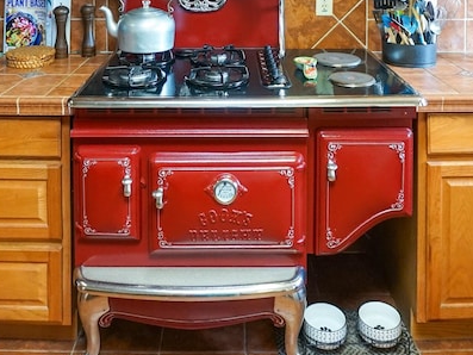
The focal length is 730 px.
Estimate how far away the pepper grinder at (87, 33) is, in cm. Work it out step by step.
Endpoints: (87, 3), (88, 57)
Physical size ≈ 19.3 cm
Size in pixels = √((88 - 87)² + (57 - 3)²) = 54 px
Depth = focal length · physical size / size in pixels = 730 · 19.3 / 54 = 260.9 cm
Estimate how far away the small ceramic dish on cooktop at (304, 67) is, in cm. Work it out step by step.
Endpoints: (293, 61), (317, 61)
Physical size ≈ 7.2 cm
Size in pixels = 317 - 293 = 24 px
Depth = focal length · physical size / size in pixels = 730 · 7.2 / 24 = 219.0 cm
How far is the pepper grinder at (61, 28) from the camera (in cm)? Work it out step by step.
Endpoints: (61, 5), (61, 58)
Physical size ≈ 19.1 cm
Size in pixels = 58 - 5 = 53 px
Depth = focal length · physical size / size in pixels = 730 · 19.1 / 53 = 263.1 cm
